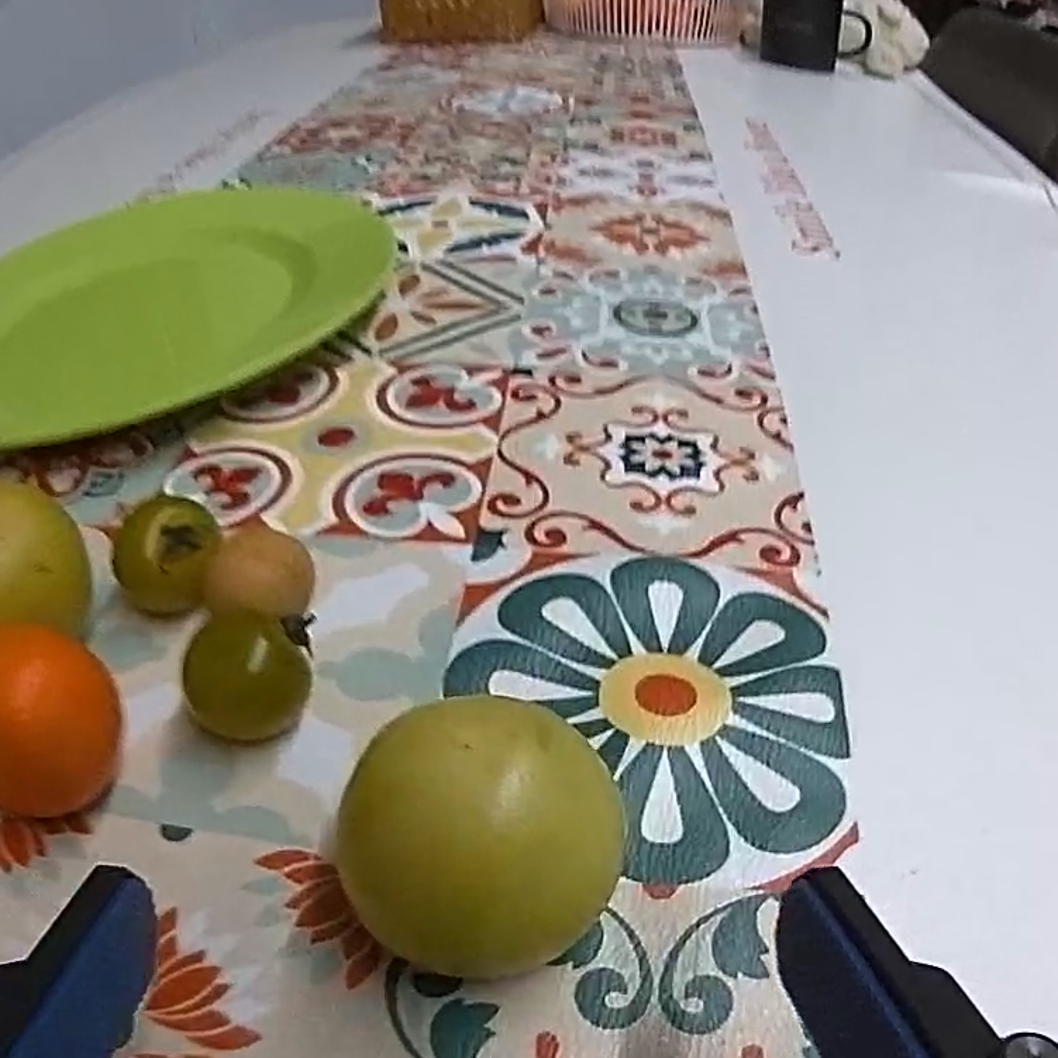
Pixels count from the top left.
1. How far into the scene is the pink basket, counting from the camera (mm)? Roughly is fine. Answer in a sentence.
Relative to the camera, the pink basket sits at a depth of 741 millimeters.
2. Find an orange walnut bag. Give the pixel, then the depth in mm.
I don't see the orange walnut bag anywhere in the frame.
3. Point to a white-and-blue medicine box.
I don't see any white-and-blue medicine box in this image.
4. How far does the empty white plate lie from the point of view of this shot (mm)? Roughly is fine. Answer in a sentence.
No empty white plate in view, so I can't say.
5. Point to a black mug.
799,23
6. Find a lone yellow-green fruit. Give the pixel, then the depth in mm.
478,833, 128 millimeters
